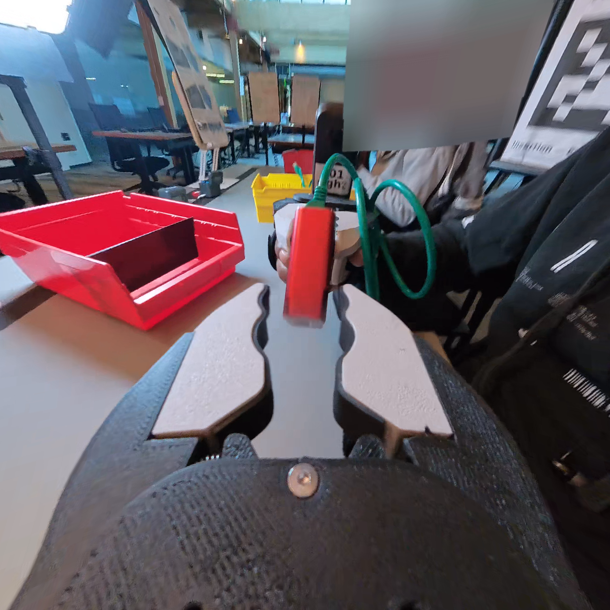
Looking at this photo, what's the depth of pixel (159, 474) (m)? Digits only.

0.054

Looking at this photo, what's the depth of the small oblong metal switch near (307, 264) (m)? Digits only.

0.141

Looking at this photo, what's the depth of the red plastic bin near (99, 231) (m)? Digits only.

0.484

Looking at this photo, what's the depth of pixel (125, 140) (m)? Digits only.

2.875

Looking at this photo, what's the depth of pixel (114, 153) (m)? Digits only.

2.966

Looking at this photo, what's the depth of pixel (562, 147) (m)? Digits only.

0.490

